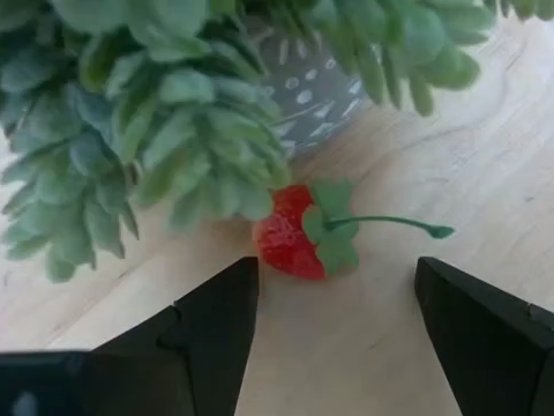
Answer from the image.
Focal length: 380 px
Measured point to point, the surface at (158, 273) and the surface at (406, 254) are 0.075 m apart.
In this image, the depth of the surface at (485, 143) is roughly 0.117 m.
The camera is separated from the surface at (124, 317) by 0.114 m.
A straight line from the surface at (485, 143) to the surface at (124, 317) would be 0.125 m long.
The distance of the surface at (215, 266) from the surface at (252, 235) is about 0.015 m.
The depth at the surface at (406, 254) is 0.109 m.
